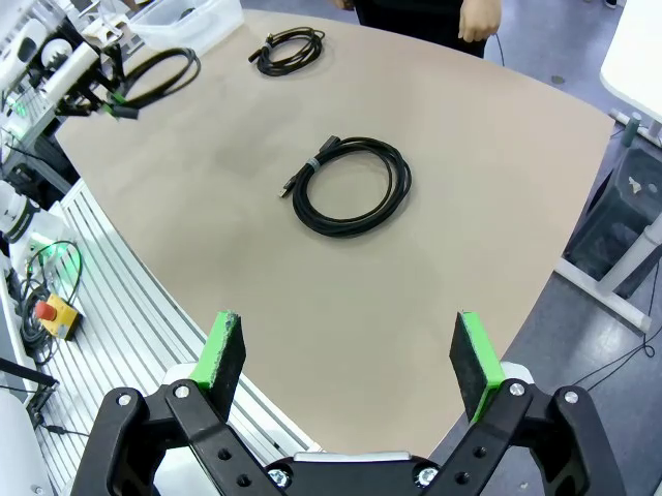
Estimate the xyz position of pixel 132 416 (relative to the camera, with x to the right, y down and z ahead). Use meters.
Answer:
(-0.053, 0.043, 0.083)

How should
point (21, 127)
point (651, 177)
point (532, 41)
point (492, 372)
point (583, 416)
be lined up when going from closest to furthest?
point (583, 416) < point (492, 372) < point (651, 177) < point (21, 127) < point (532, 41)

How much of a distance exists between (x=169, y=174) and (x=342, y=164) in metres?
0.308

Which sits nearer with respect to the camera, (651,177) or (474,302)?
(474,302)

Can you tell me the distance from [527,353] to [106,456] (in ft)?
4.238

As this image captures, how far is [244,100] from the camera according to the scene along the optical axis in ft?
2.050

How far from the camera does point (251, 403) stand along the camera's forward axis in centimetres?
53.2

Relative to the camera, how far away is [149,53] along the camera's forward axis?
87.6cm

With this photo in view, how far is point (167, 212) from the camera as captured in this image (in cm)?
54.9

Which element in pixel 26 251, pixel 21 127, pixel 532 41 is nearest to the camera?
pixel 26 251

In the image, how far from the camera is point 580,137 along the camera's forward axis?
42.9cm

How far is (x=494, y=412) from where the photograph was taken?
83mm

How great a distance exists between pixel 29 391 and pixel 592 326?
1.655 m

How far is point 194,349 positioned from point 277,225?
0.283m

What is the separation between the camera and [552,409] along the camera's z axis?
8.6 centimetres

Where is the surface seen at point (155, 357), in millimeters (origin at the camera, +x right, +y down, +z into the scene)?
(-319, 185, 608)

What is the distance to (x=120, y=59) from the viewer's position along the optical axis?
40.6cm

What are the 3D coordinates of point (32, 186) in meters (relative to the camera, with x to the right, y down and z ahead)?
(-2.039, -0.465, 1.932)

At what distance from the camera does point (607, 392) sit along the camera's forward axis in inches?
37.96

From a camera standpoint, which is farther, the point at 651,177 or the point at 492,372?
the point at 651,177

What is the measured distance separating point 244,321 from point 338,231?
15.5cm

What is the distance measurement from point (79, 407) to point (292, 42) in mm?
872

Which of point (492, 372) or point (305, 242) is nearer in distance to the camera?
point (492, 372)
